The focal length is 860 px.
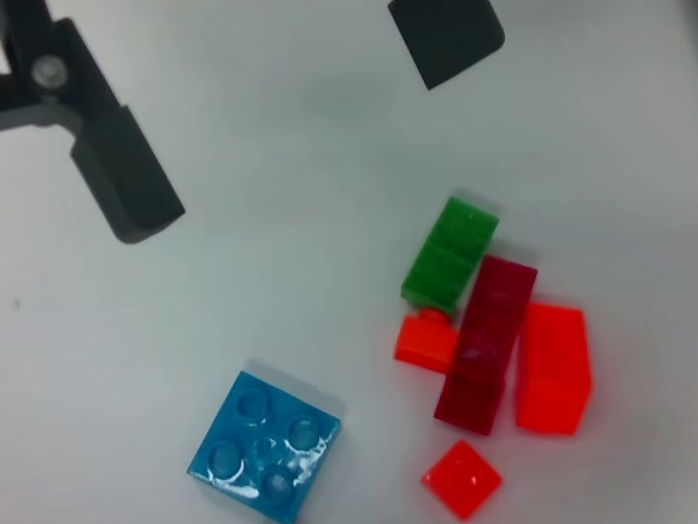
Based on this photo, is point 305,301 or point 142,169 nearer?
point 142,169

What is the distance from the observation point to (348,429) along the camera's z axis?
24.0 centimetres

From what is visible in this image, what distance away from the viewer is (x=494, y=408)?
0.231 meters

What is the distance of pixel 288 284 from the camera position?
0.253 meters

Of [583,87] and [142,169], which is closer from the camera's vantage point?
[142,169]

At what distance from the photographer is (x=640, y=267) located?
0.842 ft

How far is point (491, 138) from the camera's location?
10.61 inches

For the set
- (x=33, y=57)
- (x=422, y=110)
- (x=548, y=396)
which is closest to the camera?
(x=33, y=57)

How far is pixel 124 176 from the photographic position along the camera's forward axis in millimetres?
149

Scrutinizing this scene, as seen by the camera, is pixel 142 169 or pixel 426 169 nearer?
pixel 142 169

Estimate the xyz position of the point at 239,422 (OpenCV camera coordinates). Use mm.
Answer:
(-30, 43, 231)

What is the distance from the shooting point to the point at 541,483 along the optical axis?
0.236 meters

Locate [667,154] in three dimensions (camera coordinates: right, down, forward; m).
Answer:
(0.097, -0.033, 0.268)

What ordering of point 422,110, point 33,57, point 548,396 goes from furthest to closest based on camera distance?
point 422,110 → point 548,396 → point 33,57

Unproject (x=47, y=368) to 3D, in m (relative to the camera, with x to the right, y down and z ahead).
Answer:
(-0.086, 0.030, 0.244)

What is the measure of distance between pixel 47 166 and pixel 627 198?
177 mm

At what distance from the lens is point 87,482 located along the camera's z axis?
23.4 centimetres

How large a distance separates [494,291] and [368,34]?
0.097 meters

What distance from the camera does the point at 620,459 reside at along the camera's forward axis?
0.782ft

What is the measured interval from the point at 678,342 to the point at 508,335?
0.052 metres

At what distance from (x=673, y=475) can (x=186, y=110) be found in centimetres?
17.9

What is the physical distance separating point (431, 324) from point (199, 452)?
0.072m

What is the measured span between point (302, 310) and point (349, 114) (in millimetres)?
66
